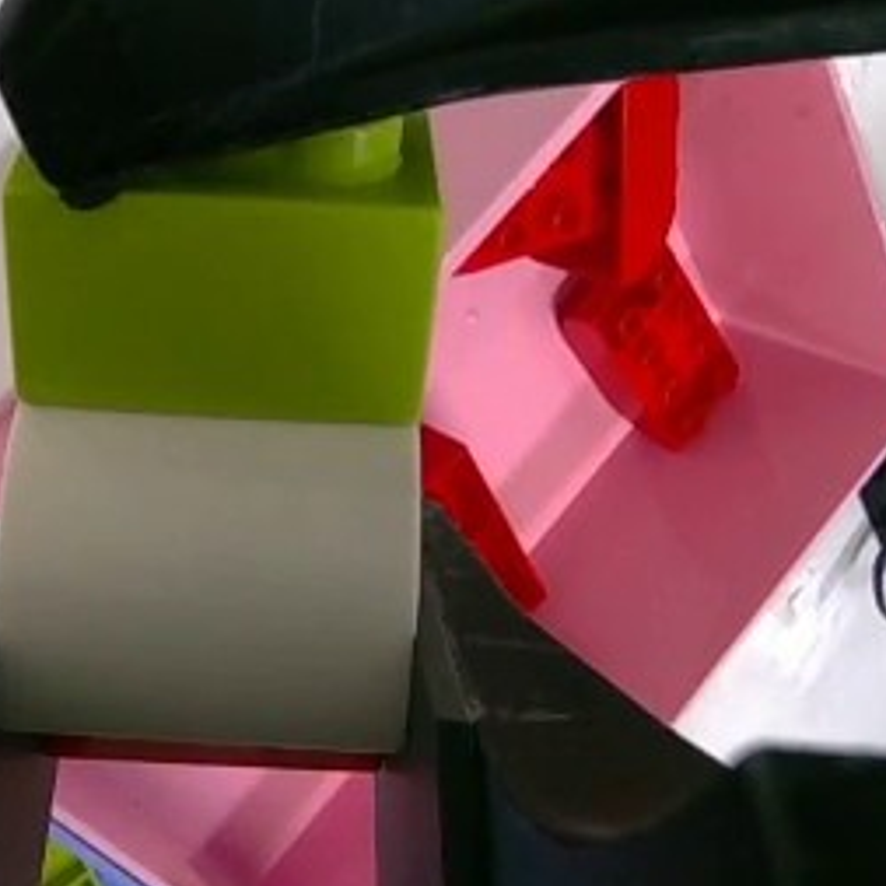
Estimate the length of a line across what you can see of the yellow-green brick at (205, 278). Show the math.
Physical span ≈ 3.1 cm
Edge pixels: (12, 288), (439, 268)
Apparent span = √((439 − 12)² + (288 − 268)²) = 427 px
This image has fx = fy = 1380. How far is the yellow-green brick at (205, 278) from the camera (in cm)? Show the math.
Distance from the camera = focal length × physical span / apparent span = 1380 × 3.1 / 427 = 10.0 cm
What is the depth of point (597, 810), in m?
0.07
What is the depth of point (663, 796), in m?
0.07
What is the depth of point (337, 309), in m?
0.10
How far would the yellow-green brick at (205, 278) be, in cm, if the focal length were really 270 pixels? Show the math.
Distance from the camera = focal length × physical span / apparent span = 270 × 3.1 / 427 = 2.0 cm
